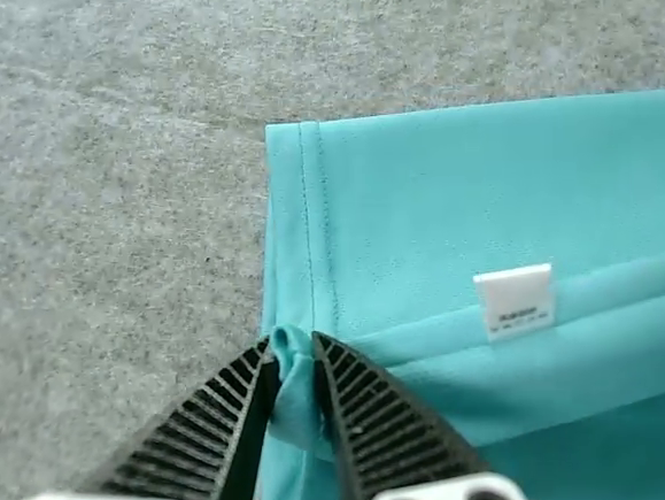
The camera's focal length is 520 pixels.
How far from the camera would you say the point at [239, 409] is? I'd estimate 100 millimeters.
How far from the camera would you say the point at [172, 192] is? I'd estimate 191 millimeters.
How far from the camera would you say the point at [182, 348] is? I'd estimate 170 millimeters.
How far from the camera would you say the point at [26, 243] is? I'd estimate 192 millimeters.
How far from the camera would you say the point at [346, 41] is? I'd estimate 208 millimeters.
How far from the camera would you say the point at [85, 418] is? I'd estimate 166 millimeters.
